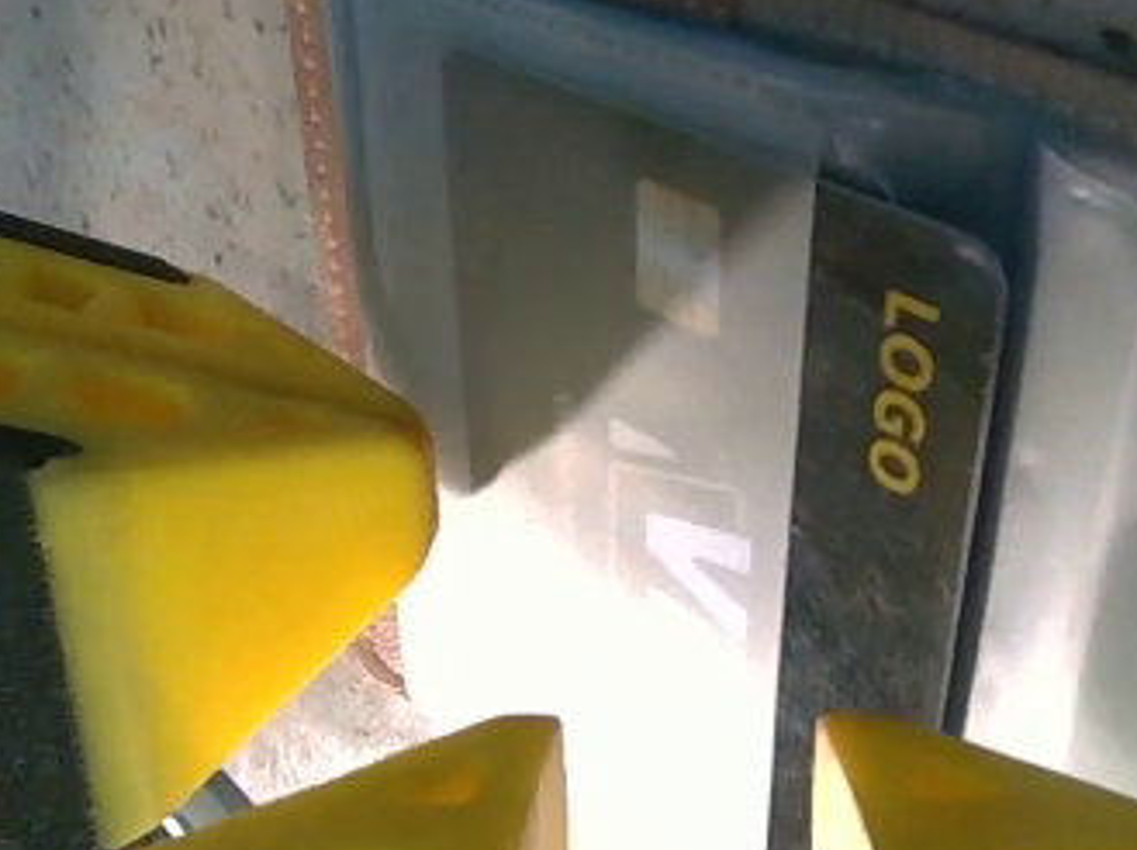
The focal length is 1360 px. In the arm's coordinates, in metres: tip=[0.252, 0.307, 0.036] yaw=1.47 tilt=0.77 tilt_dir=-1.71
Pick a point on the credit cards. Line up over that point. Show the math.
Credit cards: at (889, 475)
Going straight down, the gripper lands at: (844, 660)
Error right in the picture ≈ 0.003 m
Error up in the picture ≈ 0.018 m
Picture right, in the arm's axes = (cos(yaw), sin(yaw)) = (cos(1.47), sin(1.47)) = (0.101, 0.995)
Picture up, in the arm's axes = (-sin(yaw), cos(yaw)) = (-0.995, 0.101)
Move = error right · picture right + error up · picture up = 0.003 · (0.101, 0.995) + 0.018 · (-0.995, 0.101) = (-0.018, 0.005) m
Target = tip + move = (0.252, 0.307) + (-0.018, 0.005) = (0.234, 0.312) m
Length of the move = √((-0.018)² + 0.005²) = 0.019 m
Already lined up (within 0.02 m)? 0.019 < 0.02, so yes
